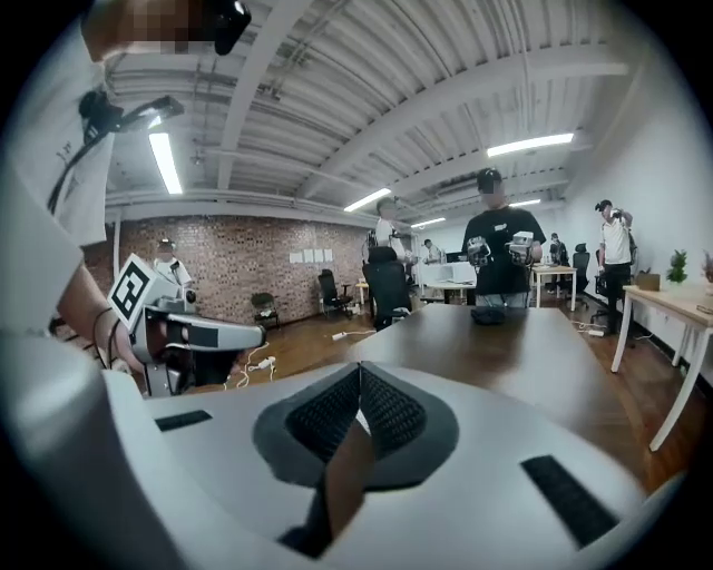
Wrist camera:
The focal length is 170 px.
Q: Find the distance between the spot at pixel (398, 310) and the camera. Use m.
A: 1.49 metres.
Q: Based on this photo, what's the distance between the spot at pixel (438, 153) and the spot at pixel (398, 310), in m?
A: 2.89 metres.
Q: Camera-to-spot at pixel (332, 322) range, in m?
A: 3.51 metres.
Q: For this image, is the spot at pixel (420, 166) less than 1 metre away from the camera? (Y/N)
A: N.
